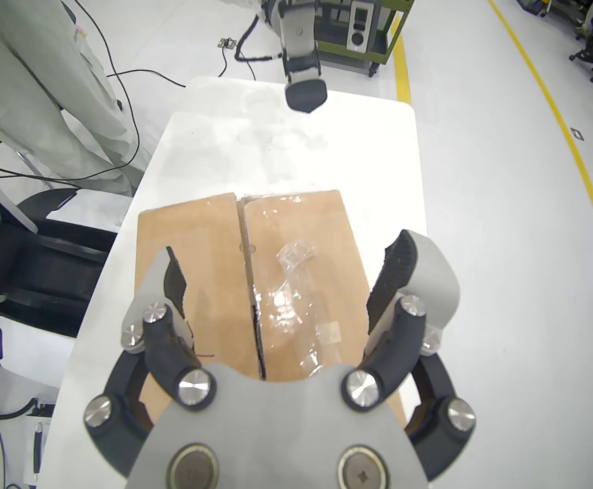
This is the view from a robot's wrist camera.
Q1. How far does the spot at pixel [318, 25] lie from the point of view of this shot? Roughly is fine.
A1. 1381 mm

Q2. Please compare the spot at pixel [483, 43] and the spot at pixel [101, 245] and say which is nearer to the camera.
A2. The spot at pixel [101, 245]

Q3. is the spot at pixel [476, 445] more distant from the lens than the spot at pixel [312, 314]
A3. Yes

Q4. Depth of the spot at pixel [320, 354] from the viewer? Roughly is fine.
A4. 202 mm

Q5. How long would a straight line from the spot at pixel [320, 354] to the spot at pixel [318, 25] be? Roughly is fine.
A5. 1917 mm

Q6. how far between the spot at pixel [476, 445] and the spot at pixel [483, 43]
Roughly is fine.
A6. 2930 mm

Q7. Camera-to-spot at pixel [378, 352] range? Roughly is fine.
A7. 65 mm

